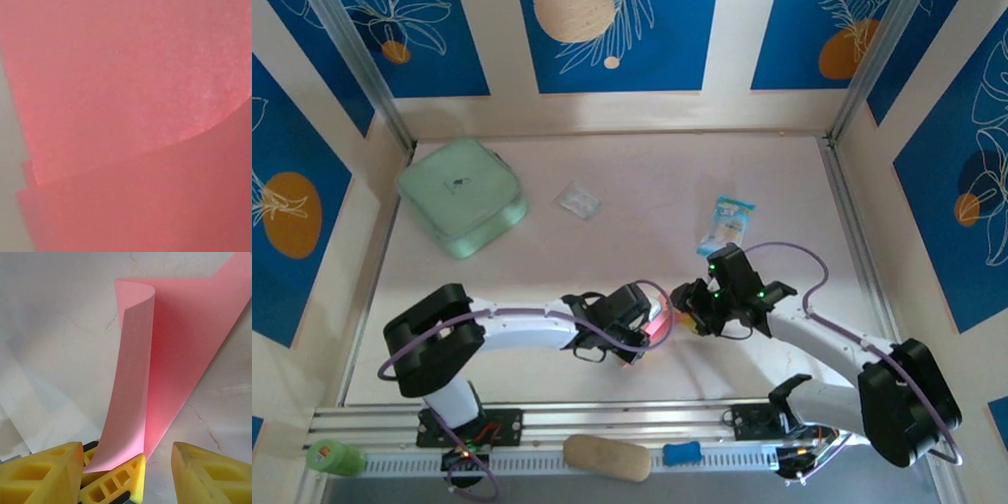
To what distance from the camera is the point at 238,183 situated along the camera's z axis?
0.101 meters

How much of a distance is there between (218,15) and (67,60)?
31 millimetres

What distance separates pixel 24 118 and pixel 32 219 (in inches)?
0.76

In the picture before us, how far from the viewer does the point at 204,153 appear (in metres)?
0.099

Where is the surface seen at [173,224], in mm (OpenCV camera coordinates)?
(9, 20, 97)

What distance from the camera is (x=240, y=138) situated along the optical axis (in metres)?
0.101

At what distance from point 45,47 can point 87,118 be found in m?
0.015

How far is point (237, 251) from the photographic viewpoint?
0.328 ft

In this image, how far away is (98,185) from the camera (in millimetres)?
95

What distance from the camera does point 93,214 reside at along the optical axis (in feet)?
0.311

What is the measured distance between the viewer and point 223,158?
0.328 feet

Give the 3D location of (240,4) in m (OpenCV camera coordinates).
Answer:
(0.023, -0.025, 0.102)

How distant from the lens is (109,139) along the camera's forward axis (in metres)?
0.096

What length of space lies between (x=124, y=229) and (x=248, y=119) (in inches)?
1.34

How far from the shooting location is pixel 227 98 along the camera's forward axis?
0.101 m

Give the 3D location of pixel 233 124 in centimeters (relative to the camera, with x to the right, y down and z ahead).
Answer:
(2.2, 0.0, 10.1)
